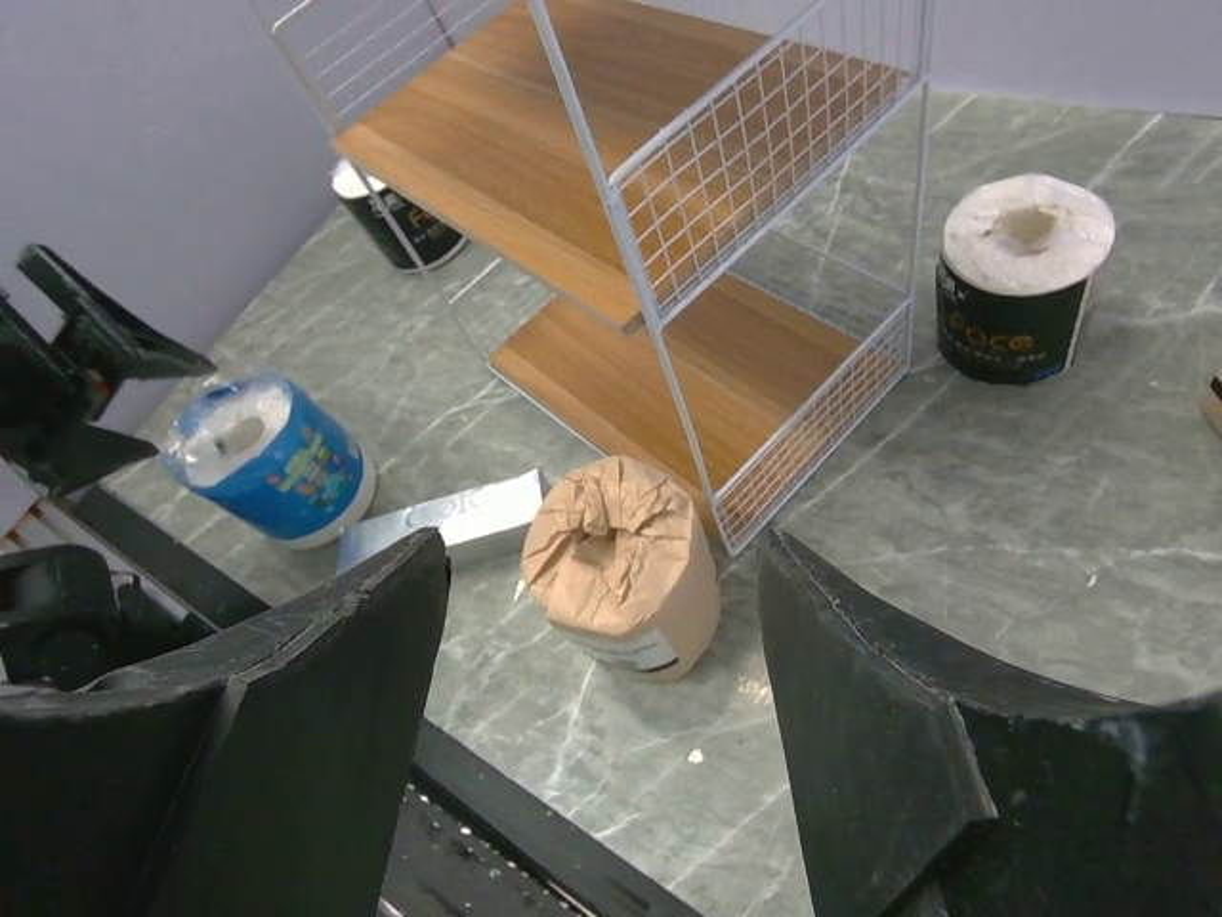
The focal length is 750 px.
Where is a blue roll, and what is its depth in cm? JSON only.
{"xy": [256, 447], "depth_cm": 55.4}
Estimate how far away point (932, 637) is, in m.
0.09
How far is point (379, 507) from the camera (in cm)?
63.9
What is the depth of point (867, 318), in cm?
59.6
